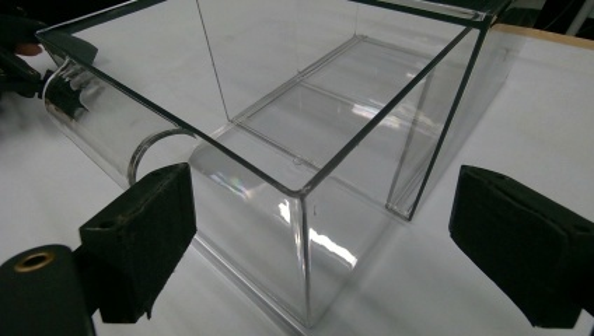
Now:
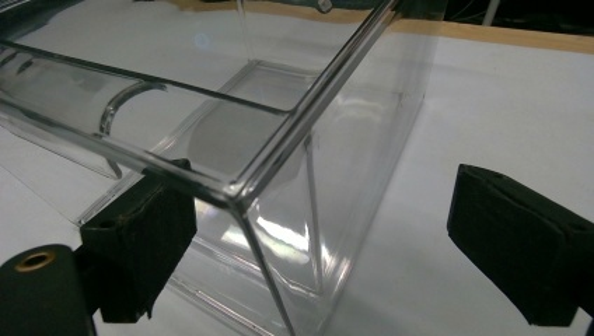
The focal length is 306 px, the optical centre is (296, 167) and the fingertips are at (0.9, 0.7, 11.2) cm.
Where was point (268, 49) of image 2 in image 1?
[373, 30]
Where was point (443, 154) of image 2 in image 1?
[519, 122]
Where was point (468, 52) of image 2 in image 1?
[550, 51]
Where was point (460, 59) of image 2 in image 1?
[542, 55]
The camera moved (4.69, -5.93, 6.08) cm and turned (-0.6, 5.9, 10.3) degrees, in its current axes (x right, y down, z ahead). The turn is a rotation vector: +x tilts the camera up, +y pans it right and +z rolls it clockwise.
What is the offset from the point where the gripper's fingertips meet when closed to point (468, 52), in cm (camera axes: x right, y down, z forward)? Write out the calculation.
Match in image 1: (550, 51)
Lens distortion: small
Without the rotation = (550, 51) rotated by (0.6, -5.9, -10.3) degrees = (479, 18)
Disparity in y = 18 - 52 = -34 px
Pixels from centre = 18 - 167 = -149 px
Depth = (focal length * move down - pixels from centre * move ahead) / disparity = (306 * (-5.93) - (-149) * 6.08) / (-34) = (-1814.58 - (-905.92)) / (-34) = -908.66 / (-34) = 26.7 cm
Right of the camera ≈ 15.2 cm
Down from the camera ≈ -10.1 cm
From the fingertips = (right, down, depth) - fingertips = (15.2, -10.1, 26.7) - (0.9, 0.7, 11.2) = (14.3, -10.8, 15.5) cm
If I closed now, would that point be between the fingertips? no
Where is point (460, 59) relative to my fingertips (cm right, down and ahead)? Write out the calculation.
Match in image 1: (542, 55)
Lens distortion: small
Without the rotation = (542, 55) rotated by (0.6, -5.9, -10.3) degrees = (473, 22)
Disparity in y = 22 - 59 = -37 px
Pixels from centre = 22 - 167 = -145 px
Depth = (focal length * move down - pixels from centre * move ahead) / disparity = (306 * (-5.93) - (-145) * 6.08) / (-37) = (-1814.58 - (-881.6)) / (-37) = -932.98 / (-37) = 25.2 cm
Right of the camera ≈ 13.7 cm
Down from the camera ≈ -9.0 cm
From the fingertips = (right, down, depth) - fingertips = (13.7, -9.0, 25.2) - (0.9, 0.7, 11.2) = (12.8, -9.7, 14.0) cm
If I closed now, would that point be between the fingertips? no
